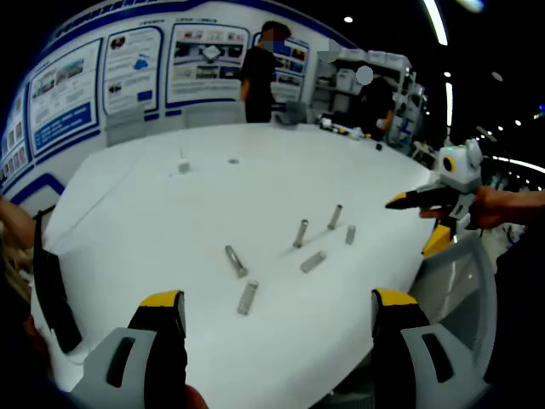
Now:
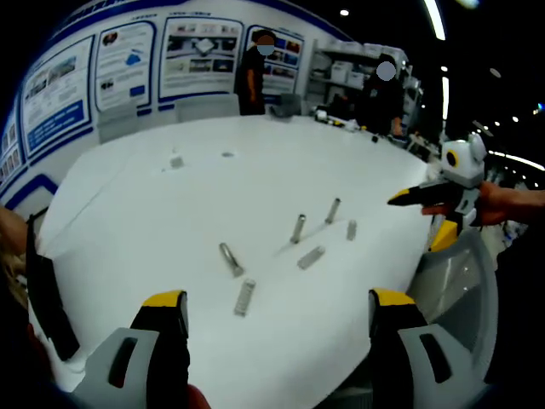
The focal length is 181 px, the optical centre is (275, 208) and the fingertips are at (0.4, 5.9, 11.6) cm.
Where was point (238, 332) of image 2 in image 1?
[240, 332]
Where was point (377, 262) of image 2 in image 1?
[378, 264]
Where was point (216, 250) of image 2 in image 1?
[221, 253]
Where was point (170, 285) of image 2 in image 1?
[171, 286]
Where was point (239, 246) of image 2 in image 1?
[242, 248]
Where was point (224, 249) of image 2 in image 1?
[229, 251]
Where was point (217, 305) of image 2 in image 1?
[220, 305]
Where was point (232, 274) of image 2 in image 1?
[236, 275]
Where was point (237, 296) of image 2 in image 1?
[240, 296]
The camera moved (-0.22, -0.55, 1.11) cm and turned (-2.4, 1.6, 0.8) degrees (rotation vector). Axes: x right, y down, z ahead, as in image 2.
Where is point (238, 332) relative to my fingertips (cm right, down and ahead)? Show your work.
Same point in image 1: (240, 332)
Lens distortion: too large to triangulate
Estimated depth: about 18.2 cm
Right of the camera: about -4.6 cm
Down from the camera: about 15.3 cm
Offset = (right, down, depth) - fingertips = (-4.6, 15.3, 18.2) - (0.4, 5.9, 11.6) = (-5.0, 9.4, 6.6) cm
Would the fingertips close on that exact spot? no
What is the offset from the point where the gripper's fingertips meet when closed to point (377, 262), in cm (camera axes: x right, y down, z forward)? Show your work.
Same point in image 1: (378, 264)
Lens distortion: too large to triangulate
Estimated depth: about 29.7 cm
Right of the camera: about 19.6 cm
Down from the camera: about 10.3 cm
Offset = (right, down, depth) - fingertips = (19.6, 10.3, 29.7) - (0.4, 5.9, 11.6) = (19.2, 4.4, 18.1) cm
Would the fingertips close on that exact spot? no
